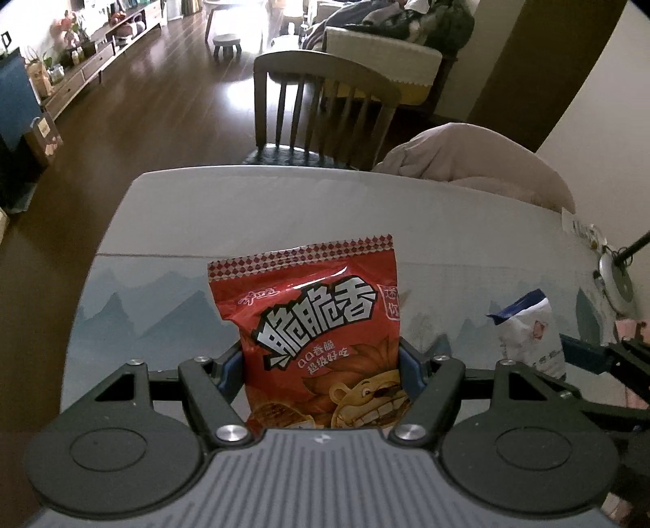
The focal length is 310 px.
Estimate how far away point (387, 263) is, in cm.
14.8
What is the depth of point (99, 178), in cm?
137.2
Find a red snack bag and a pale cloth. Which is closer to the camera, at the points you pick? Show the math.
Red snack bag: pixel (315, 312), depth: about 13.1 cm
Pale cloth: pixel (463, 154), depth: about 67.8 cm
Depths: 13.1 < 67.8
Answer: red snack bag
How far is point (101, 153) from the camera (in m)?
1.46
